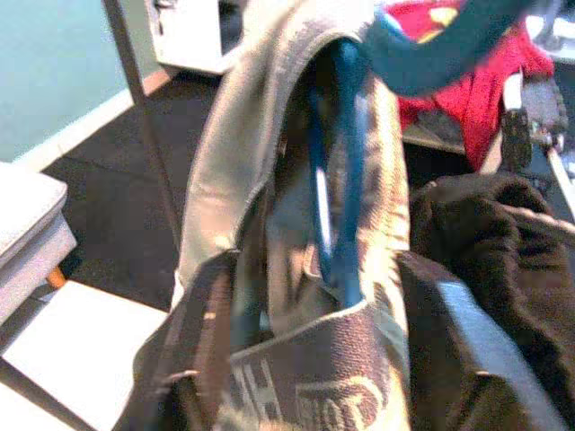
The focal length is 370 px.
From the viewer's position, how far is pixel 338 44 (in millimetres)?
91

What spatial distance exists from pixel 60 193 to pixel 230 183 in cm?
87.0

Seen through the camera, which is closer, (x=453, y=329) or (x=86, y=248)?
(x=453, y=329)

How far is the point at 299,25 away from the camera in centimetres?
9.6

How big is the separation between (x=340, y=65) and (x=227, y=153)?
0.051 meters

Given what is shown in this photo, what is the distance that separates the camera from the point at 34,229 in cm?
78.3

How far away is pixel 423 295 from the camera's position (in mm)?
84

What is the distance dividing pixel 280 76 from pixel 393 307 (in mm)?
68

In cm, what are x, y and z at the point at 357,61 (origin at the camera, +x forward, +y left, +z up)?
(8.7, -1.7, 3.6)

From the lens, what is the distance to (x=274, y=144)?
0.106 meters

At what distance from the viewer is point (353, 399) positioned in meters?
0.083

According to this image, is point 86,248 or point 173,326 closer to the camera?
point 173,326

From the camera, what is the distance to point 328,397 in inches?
3.35

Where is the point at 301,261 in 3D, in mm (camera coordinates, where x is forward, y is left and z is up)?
(114, -5, -16)

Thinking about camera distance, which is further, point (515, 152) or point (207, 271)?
point (515, 152)

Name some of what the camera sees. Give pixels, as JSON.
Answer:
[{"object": "blue hanger", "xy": [352, 196]}]

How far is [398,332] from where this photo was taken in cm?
9.2

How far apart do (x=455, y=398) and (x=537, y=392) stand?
1.4 cm
